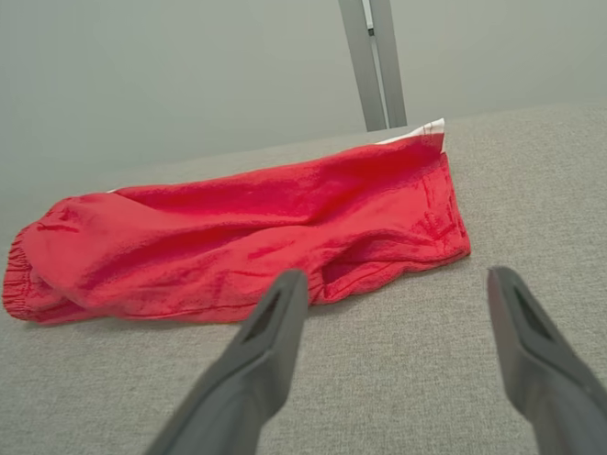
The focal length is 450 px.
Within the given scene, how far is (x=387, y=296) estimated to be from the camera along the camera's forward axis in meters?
0.26

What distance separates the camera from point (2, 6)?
2.725 feet

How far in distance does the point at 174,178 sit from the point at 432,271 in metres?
0.33

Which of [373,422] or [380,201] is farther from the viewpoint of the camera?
[380,201]

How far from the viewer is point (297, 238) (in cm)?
30.0

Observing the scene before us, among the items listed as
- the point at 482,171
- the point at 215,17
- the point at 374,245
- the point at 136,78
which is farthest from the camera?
the point at 136,78

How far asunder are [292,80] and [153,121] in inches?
10.84

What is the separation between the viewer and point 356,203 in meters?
0.34

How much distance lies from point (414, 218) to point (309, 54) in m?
0.56

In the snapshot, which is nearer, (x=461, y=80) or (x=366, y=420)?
(x=366, y=420)

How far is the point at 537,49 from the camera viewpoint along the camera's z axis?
0.70 meters

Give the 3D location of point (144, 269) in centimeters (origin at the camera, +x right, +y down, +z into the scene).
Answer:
(-9.8, 2.7, 30.4)

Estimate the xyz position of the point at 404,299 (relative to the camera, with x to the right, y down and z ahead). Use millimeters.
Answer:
(59, 42, 258)

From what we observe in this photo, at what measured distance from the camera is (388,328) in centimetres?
24.5

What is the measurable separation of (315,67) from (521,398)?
770 mm

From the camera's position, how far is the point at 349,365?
9.26 inches

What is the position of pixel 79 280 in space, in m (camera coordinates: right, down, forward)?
(-0.133, 0.032, 0.297)

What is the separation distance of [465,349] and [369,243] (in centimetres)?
8.5

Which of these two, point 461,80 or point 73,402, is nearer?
point 73,402

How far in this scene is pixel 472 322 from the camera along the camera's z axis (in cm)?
23.2

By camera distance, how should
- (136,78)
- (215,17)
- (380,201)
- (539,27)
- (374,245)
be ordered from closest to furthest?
(374,245), (380,201), (539,27), (215,17), (136,78)

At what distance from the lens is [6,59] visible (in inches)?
34.65

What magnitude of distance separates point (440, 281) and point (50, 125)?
898 millimetres
